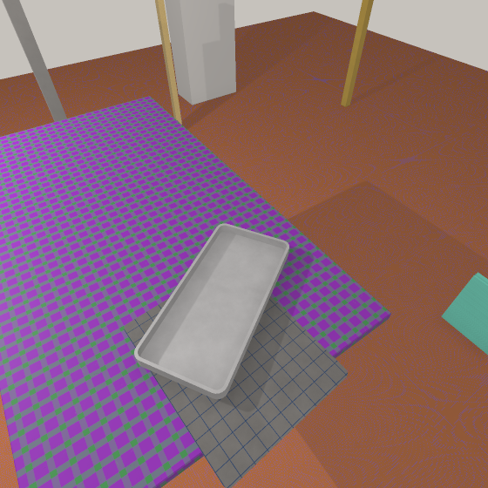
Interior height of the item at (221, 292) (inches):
0.9
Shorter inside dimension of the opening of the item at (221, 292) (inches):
7.3
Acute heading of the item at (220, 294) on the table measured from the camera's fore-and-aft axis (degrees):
23
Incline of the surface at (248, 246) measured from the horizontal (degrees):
0
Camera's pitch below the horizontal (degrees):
47
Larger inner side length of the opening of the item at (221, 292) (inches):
15.6
